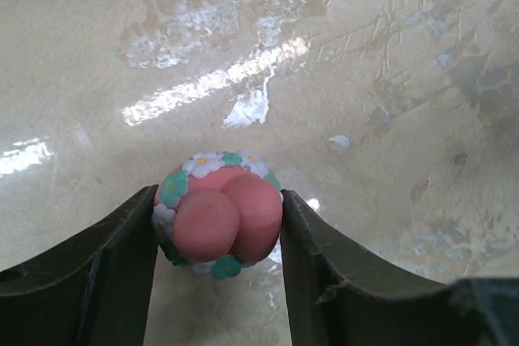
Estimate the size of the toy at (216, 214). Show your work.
Physical span ≈ 3.9 cm
Edges: (153, 214), (281, 214)
Span in the image = 281 - 153 = 128 px
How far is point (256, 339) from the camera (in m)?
0.175
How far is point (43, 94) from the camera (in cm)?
16.7
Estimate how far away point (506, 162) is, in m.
0.213
